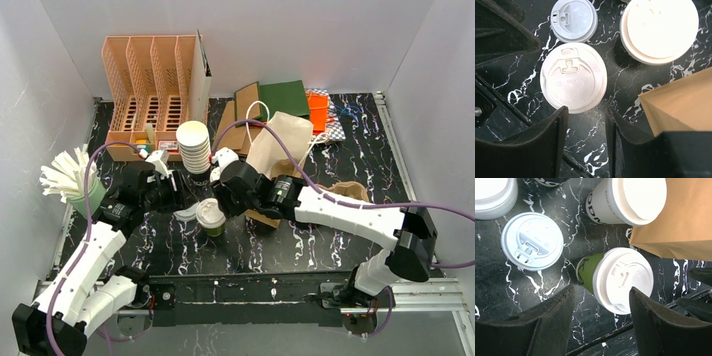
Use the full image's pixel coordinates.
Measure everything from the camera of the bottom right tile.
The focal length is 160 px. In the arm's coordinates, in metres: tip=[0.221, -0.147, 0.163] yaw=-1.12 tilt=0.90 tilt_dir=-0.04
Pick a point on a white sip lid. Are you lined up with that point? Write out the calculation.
White sip lid: pixel (622, 279)
Where the gripper would land if lowered vertically: (557, 269)
Error right in the picture ≈ 0.048 m
Error up in the picture ≈ -0.002 m
Picture right, in the arm's axes = (cos(yaw), sin(yaw)) = (cos(-1.12), sin(-1.12)) = (0.436, -0.900)
Picture up, in the arm's axes = (-sin(yaw), cos(yaw)) = (0.900, 0.436)
Move = error right × picture right + error up × picture up = 0.048 × (0.436, -0.900) + (-0.002) × (0.900, 0.436) = (0.019, -0.044) m
New position = tip + move = (0.221, -0.147) + (0.019, -0.044) = (0.240, -0.191) m
Distance to move = √(0.019² + (-0.044)²) = 0.048 m
Lined up (within 0.02 m)? 0.048 ≥ 0.02, so no
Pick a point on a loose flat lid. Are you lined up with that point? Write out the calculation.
Loose flat lid: pixel (532, 241)
Where the gripper would land if lowered vertically: (557, 269)
Error right in the picture ≈ -0.041 m
Error up in the picture ≈ 0.048 m
Picture right, in the arm's axes = (cos(yaw), sin(yaw)) = (cos(-1.12), sin(-1.12)) = (0.436, -0.900)
Picture up, in the arm's axes = (-sin(yaw), cos(yaw)) = (0.900, 0.436)
Move = error right × picture right + error up × picture up = -0.041 × (0.436, -0.900) + 0.048 × (0.900, 0.436) = (0.025, 0.058) m
New position = tip + move = (0.221, -0.147) + (0.025, 0.058) = (0.246, -0.089) m
Distance to move = √(0.025² + 0.058²) = 0.063 m
Lined up (within 0.02 m)? 0.063 ≥ 0.02, so no
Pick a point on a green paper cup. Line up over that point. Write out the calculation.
Green paper cup: pixel (587, 271)
Where the gripper would land if lowered vertically: (557, 269)
Error right in the picture ≈ 0.029 m
Error up in the picture ≈ 0.003 m
Picture right, in the arm's axes = (cos(yaw), sin(yaw)) = (cos(-1.12), sin(-1.12)) = (0.436, -0.900)
Picture up, in the arm's axes = (-sin(yaw), cos(yaw)) = (0.900, 0.436)
Move = error right × picture right + error up × picture up = 0.029 × (0.436, -0.900) + 0.003 × (0.900, 0.436) = (0.015, -0.025) m
New position = tip + move = (0.221, -0.147) + (0.015, -0.025) = (0.236, -0.172) m
Distance to move = √(0.015² + (-0.025)²) = 0.029 m
Lined up before the move (within 0.02 m)? 0.029 ≥ 0.02, so no
